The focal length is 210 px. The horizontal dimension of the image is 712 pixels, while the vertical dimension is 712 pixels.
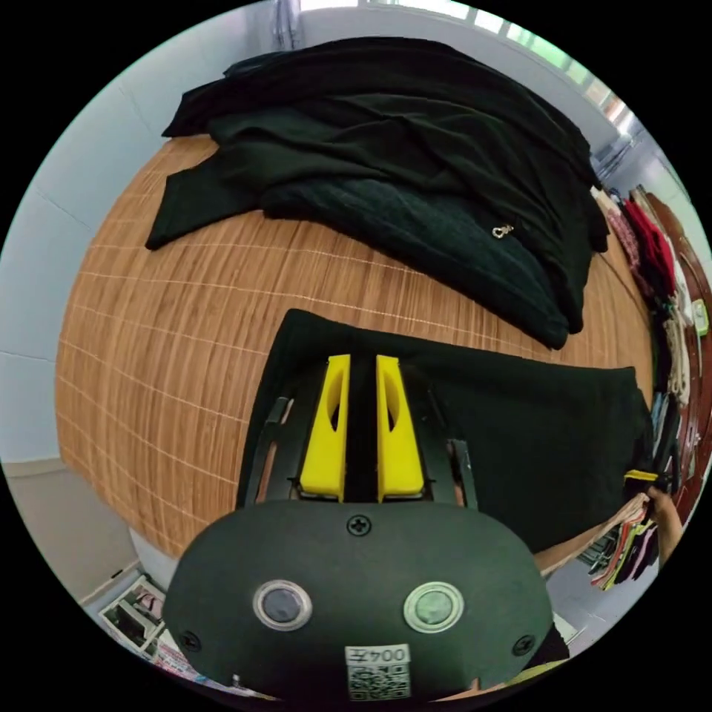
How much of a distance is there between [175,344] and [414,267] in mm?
316

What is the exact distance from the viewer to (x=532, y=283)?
20.7 cm

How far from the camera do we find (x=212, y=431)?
197 mm

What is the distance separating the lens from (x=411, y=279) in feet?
0.76

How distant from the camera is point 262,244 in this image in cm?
22.7

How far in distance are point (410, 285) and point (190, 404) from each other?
0.30 meters

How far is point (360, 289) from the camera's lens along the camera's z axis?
22.6 centimetres

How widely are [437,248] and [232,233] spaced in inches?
10.66

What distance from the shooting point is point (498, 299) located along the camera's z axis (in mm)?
215

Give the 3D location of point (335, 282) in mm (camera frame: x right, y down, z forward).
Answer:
(-25, -90, 225)

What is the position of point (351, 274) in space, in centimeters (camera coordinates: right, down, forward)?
(-0.7, -10.2, 22.7)

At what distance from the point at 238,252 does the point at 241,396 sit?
183mm

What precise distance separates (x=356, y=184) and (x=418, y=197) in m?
0.08

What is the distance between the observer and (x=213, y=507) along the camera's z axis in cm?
18.4

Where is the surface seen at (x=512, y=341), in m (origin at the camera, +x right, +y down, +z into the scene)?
(0.206, -0.029, 0.233)

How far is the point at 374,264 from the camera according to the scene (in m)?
0.23

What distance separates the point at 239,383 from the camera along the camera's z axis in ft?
0.68

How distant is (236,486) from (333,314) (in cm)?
22.7
